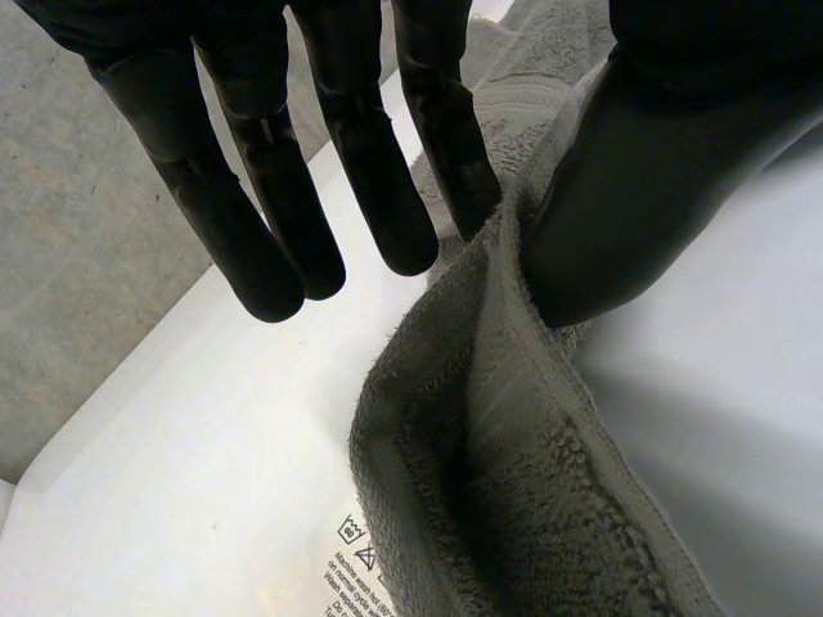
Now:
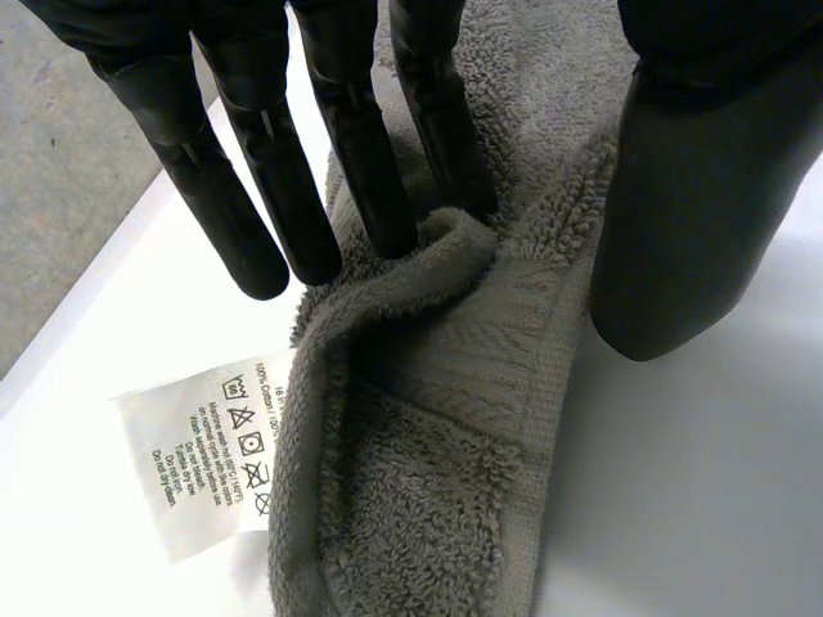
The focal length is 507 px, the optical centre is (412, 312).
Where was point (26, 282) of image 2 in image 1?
[114, 320]
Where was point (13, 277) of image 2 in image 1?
[104, 314]
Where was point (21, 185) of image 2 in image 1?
[125, 234]
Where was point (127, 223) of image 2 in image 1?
[210, 274]
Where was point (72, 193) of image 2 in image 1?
[166, 243]
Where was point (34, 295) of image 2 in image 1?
[119, 332]
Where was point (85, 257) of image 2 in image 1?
[168, 302]
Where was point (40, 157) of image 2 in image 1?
[145, 210]
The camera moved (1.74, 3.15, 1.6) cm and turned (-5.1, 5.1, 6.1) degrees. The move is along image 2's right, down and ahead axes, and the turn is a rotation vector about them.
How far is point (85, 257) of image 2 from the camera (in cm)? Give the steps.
Match in image 1: (168, 302)
Lens distortion: small
Corrected for the turn = (168, 302) rotated by (5.1, -5.1, -6.1) degrees = (107, 285)
Disparity in y = 285 - 257 = 28 px
Pixels from centre = 285 - 312 = -27 px
Depth = (focal length * move down - pixels from centre * move ahead) / disparity = (507 * 3.15 - (-27) * 1.6) / 28 = (1597.05 - (-43.2)) / 28 = 1640.25 / 28 = 58.6 cm
